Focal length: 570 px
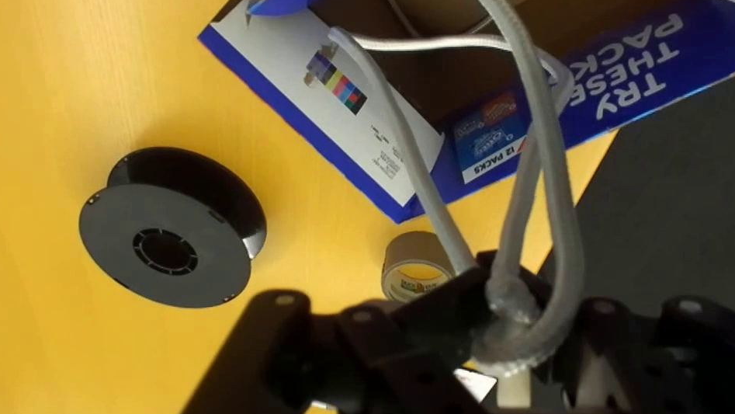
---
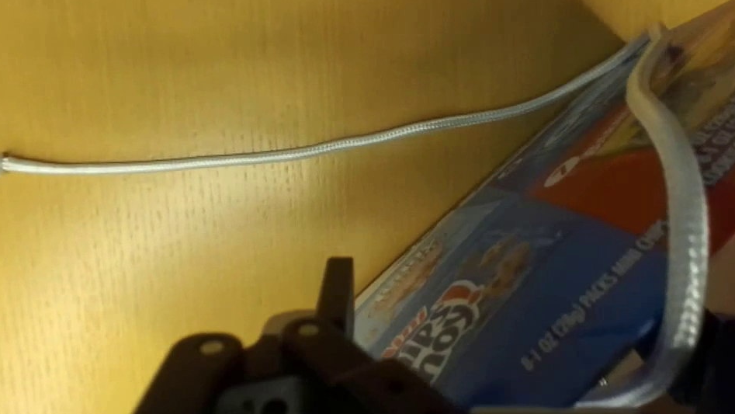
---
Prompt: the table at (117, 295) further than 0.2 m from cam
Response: Yes.

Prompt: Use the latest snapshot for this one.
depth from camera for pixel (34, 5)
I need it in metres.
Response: 0.306 m.

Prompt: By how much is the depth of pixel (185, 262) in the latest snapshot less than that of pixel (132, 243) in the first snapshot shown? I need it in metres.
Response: 0.341 m.

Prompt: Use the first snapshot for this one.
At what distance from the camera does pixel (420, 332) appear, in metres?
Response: 0.126 m.

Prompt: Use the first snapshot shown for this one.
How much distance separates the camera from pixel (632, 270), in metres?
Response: 1.936 m.

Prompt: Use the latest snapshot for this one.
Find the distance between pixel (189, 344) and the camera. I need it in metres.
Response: 0.112 m.

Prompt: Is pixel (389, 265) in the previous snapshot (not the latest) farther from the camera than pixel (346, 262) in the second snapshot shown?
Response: Yes.

